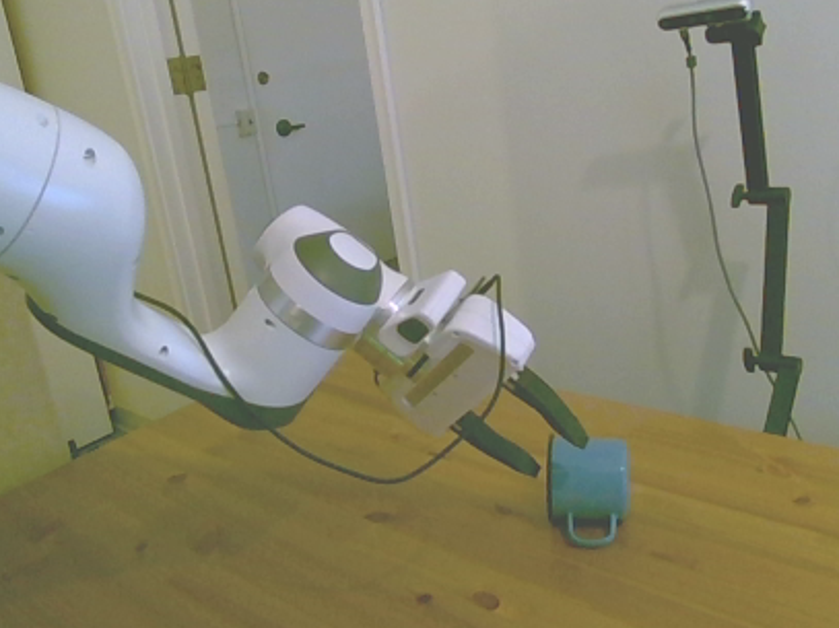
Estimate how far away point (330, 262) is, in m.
0.652
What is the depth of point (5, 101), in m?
0.471
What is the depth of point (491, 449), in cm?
81.6
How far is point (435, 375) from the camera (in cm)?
77.6
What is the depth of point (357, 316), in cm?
66.1
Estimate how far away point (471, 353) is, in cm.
72.6
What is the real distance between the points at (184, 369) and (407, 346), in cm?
19.8
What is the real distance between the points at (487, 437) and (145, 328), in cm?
36.1
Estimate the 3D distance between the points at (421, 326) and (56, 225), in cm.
32.2
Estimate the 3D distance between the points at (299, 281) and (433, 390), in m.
0.208
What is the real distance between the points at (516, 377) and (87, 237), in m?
0.386
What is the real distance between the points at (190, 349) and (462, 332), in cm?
22.5
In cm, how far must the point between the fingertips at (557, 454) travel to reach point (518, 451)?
4.7
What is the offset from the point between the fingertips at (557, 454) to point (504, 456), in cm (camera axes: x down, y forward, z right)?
0.8, 2.4, -5.0
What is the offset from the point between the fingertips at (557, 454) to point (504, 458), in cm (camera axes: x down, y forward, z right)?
1.1, 2.6, -5.0
